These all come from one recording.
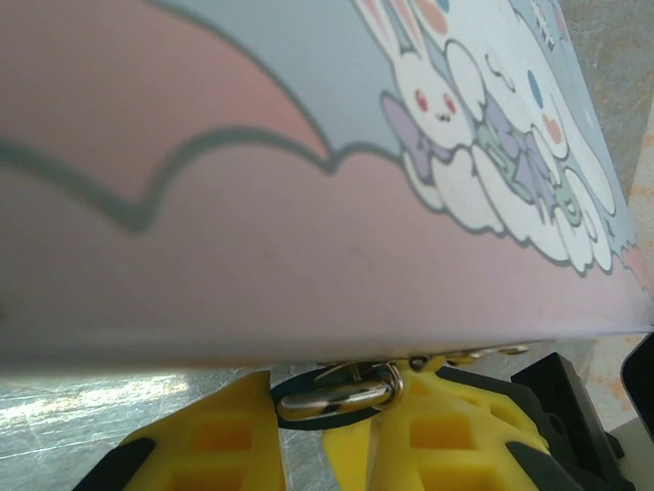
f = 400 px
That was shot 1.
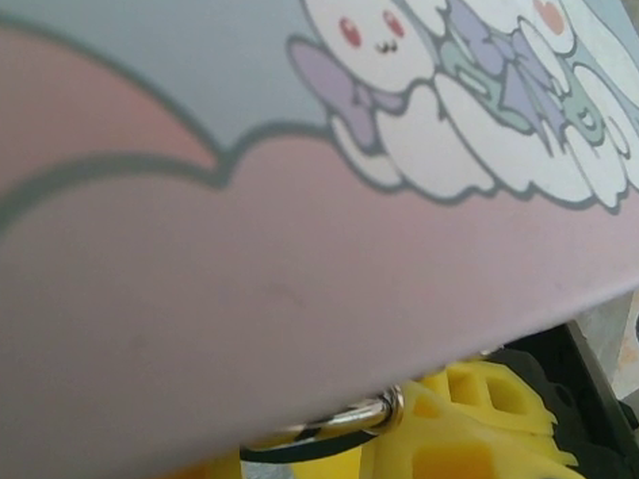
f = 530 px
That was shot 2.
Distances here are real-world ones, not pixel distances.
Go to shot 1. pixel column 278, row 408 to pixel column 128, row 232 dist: 6cm
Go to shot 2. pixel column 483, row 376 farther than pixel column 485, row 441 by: 7cm
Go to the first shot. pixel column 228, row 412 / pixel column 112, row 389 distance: 9cm
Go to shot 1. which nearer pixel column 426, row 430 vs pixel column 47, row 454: Pixel column 426, row 430
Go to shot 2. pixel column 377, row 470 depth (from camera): 7cm
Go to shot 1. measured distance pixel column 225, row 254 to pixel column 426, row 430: 6cm
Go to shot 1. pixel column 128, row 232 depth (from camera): 3cm
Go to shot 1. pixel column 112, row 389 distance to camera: 14cm
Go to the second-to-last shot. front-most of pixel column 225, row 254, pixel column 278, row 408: Pixel column 225, row 254
